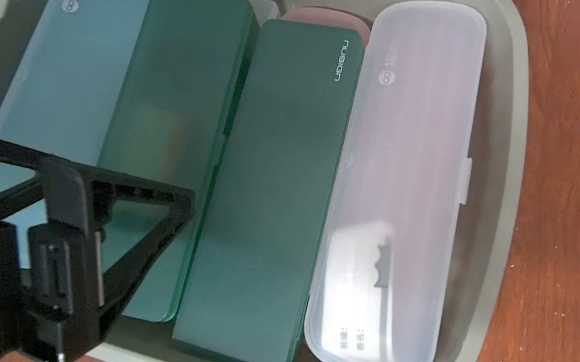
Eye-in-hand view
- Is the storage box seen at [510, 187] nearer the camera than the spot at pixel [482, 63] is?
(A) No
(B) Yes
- (B) Yes
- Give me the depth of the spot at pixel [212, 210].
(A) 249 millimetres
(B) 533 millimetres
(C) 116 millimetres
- (A) 249 millimetres
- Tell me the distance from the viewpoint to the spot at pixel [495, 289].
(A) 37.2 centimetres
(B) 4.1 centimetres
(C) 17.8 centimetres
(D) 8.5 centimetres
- (C) 17.8 centimetres
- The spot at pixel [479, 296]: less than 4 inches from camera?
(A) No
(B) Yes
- (A) No
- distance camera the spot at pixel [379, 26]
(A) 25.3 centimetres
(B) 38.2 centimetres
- (A) 25.3 centimetres
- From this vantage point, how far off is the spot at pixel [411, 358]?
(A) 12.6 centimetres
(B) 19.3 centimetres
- (B) 19.3 centimetres
